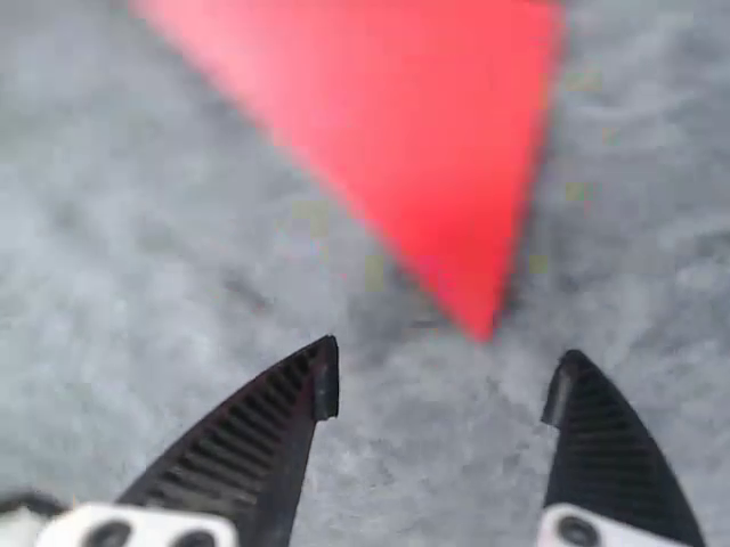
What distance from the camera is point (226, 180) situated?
11.3 cm

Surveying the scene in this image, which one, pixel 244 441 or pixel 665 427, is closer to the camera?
pixel 244 441

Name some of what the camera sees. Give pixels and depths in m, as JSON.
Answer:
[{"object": "red triangle", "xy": [398, 138], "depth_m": 0.103}]

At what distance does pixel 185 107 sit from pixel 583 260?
89 mm

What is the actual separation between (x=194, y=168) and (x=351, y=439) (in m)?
0.088

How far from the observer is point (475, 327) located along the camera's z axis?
0.124 meters

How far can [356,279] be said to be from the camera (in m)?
0.123

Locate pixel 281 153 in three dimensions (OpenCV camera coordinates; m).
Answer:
(-0.016, -0.024, 0.108)

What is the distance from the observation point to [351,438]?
0.495 ft

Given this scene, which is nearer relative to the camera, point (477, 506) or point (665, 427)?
point (665, 427)

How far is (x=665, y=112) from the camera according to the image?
9.4 centimetres

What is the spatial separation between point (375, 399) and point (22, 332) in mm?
100

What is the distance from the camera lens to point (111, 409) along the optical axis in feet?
0.515

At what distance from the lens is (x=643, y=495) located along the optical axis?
0.080 m

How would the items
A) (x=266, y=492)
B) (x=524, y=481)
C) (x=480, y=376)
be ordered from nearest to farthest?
(x=266, y=492)
(x=480, y=376)
(x=524, y=481)

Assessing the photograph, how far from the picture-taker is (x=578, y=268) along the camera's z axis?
11.3 cm

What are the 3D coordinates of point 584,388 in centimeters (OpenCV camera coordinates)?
(4.5, 2.4, 10.3)

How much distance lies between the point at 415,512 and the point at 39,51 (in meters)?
0.160
